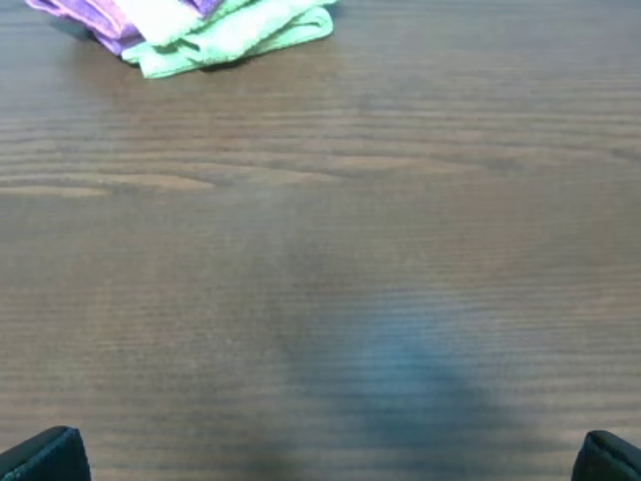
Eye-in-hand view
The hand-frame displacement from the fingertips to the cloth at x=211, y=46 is 80 mm to the left, 49 mm up and 328 mm forward.
